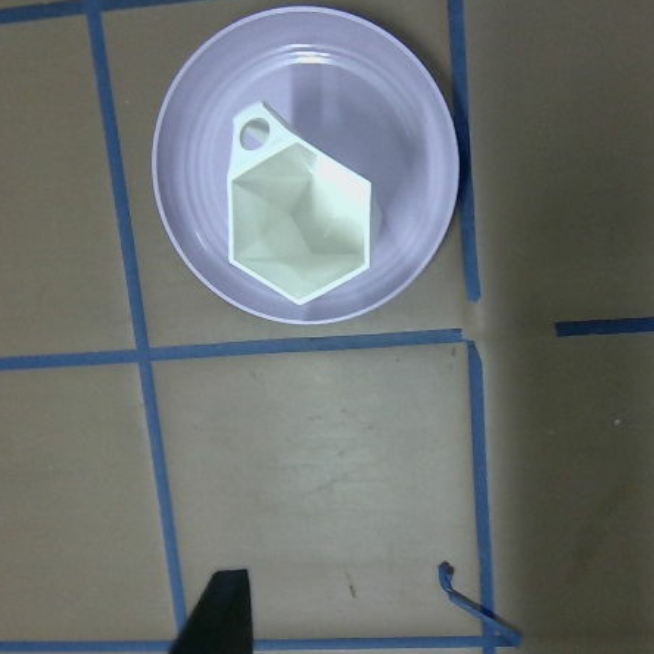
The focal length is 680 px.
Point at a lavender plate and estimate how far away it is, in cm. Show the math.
Position in the image: (336, 75)
Edge pixels: (304, 8), (304, 323)
Size in the image = 323 - 8 = 315 px
Real size: about 19.8 cm
Depth = focal length * real size / size in the image = 680 * 19.8 / 315 = 42.7 cm
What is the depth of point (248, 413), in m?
0.498
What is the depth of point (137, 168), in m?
0.469
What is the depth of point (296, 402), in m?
0.493
